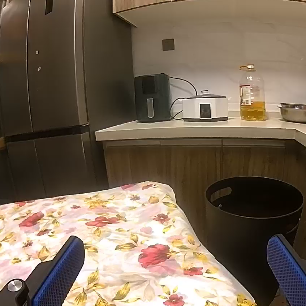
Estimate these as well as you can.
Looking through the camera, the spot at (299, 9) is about 36 inches away.
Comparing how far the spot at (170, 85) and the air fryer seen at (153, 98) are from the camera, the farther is the spot at (170, 85).
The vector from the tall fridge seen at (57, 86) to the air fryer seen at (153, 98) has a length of 22 inches.
